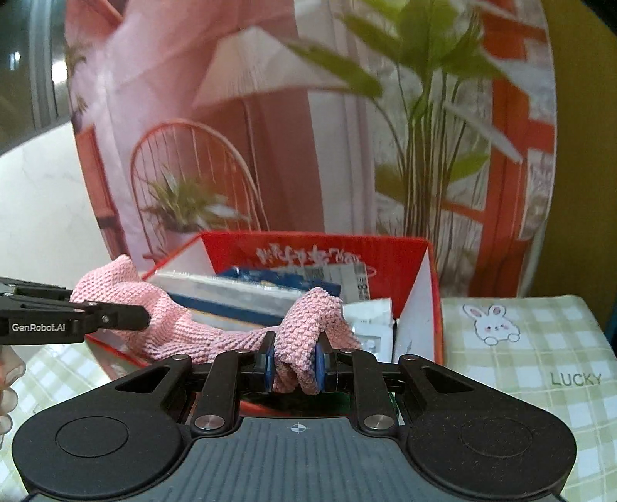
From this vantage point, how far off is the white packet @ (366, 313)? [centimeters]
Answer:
31
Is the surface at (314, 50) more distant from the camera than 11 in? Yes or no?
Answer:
yes
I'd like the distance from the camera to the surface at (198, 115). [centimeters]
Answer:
47
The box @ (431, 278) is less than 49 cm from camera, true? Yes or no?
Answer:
yes
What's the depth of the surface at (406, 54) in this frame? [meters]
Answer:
0.31
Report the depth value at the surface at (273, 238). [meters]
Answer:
0.36
